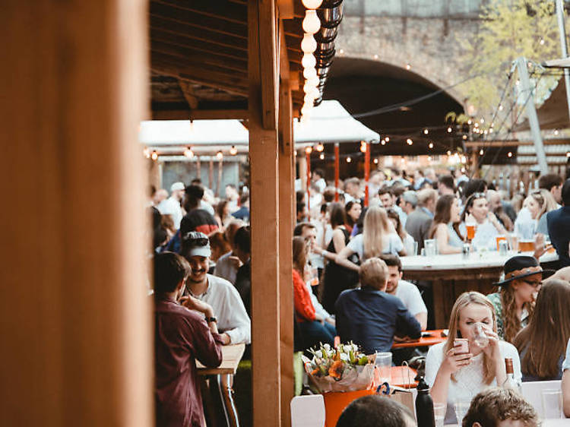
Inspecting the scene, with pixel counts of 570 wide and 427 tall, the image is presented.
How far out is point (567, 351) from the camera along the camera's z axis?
329 cm

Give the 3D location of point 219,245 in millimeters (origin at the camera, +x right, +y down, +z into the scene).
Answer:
(-650, 319, 6859)

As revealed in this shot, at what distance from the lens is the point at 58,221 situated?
0.36m

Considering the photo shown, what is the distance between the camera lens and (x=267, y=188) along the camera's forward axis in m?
3.17

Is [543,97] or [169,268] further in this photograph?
[543,97]

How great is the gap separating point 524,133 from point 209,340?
1885 cm

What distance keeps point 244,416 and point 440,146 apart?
22.1m

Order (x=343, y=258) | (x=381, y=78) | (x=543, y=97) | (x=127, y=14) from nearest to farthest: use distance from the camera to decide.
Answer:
(x=127, y=14), (x=343, y=258), (x=543, y=97), (x=381, y=78)

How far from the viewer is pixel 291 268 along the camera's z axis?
4.96 m

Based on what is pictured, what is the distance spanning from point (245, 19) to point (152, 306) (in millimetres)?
1695

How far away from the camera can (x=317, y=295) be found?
8922 mm

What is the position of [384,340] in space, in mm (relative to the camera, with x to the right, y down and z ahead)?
(696, 887, 4836)

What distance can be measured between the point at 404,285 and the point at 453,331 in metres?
2.03

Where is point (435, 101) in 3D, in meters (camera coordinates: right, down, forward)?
(5.64, -4.21, 26.06)

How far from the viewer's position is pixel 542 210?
8203 millimetres

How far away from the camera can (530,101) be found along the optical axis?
1195cm

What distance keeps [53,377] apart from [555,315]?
11.9 feet

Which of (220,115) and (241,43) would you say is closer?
(241,43)

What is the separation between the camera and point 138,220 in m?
0.39

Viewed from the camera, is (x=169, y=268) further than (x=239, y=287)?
No

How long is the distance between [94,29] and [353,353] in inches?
123

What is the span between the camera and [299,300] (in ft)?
18.6

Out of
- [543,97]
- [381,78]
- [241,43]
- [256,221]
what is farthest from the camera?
[381,78]
